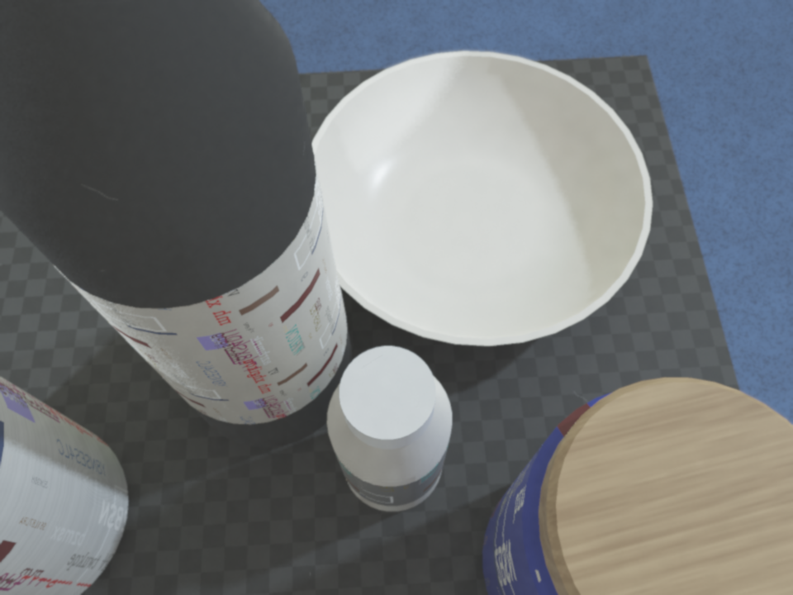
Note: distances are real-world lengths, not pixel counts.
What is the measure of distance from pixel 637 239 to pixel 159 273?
0.223 metres

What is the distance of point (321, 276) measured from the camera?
0.217 meters

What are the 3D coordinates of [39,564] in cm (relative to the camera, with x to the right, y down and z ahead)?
(-12.0, 9.0, 23.6)

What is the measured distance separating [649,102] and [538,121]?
74mm

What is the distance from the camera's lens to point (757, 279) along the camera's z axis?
1.301m

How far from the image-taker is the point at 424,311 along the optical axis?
323mm

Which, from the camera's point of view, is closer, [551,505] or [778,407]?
[551,505]

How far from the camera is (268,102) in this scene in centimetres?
14.7

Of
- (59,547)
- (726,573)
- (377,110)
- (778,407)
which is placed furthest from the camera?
(778,407)

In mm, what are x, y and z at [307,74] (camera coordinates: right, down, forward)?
(-51, -127, 401)

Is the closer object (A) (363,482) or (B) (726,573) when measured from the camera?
(B) (726,573)

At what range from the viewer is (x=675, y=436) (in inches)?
6.99

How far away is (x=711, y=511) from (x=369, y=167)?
0.240 metres

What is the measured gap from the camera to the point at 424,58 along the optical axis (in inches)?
13.98

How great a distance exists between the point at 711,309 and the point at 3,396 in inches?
11.75

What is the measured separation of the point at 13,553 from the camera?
0.716 ft

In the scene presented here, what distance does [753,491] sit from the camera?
0.563 ft
